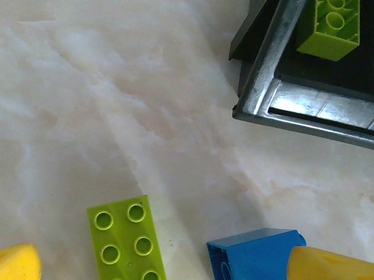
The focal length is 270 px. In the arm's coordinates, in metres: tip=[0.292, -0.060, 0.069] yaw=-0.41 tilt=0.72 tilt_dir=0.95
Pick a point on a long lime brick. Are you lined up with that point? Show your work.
Long lime brick: pixel (129, 264)
Going straight down, the gripper lands at: (150, 250)
Error right in the image ≈ -0.009 m
Error up in the image ≈ -0.006 m
Image right, in the arm's axes = (cos(yaw), sin(yaw)) = (cos(-0.41), sin(-0.41)) = (0.917, -0.399)
Image up, in the arm's axes = (-sin(yaw), cos(yaw)) = (0.399, 0.917)
Move = error right · image right + error up · image up = -0.009 · (0.917, -0.399) + (-0.006) · (0.399, 0.917) = (-0.011, -0.002) m
Goal = tip + move = (0.292, -0.060) + (-0.011, -0.002) = (0.281, -0.062) m
Distance to move = √((-0.011)² + (-0.002)²) = 0.011 m
Lined up (within 0.02 m)? 0.011 < 0.02, so yes
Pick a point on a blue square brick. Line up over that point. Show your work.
Blue square brick: pixel (254, 271)
Going straight down, the gripper lands at: (150, 250)
Error right in the image ≈ 0.048 m
Error up in the image ≈ -0.010 m
Image right, in the arm's axes = (cos(yaw), sin(yaw)) = (cos(-0.41), sin(-0.41)) = (0.917, -0.399)
Image up, in the arm's axes = (-sin(yaw), cos(yaw)) = (0.399, 0.917)
Move = error right · image right + error up · image up = 0.048 · (0.917, -0.399) + (-0.010) · (0.399, 0.917) = (0.040, -0.028) m
Goal = tip + move = (0.292, -0.060) + (0.040, -0.028) = (0.332, -0.088) m
Distance to move = √(0.040² + (-0.028)²) = 0.049 m
Lined up before the move (within 0.02 m)? 0.049 ≥ 0.02, so no
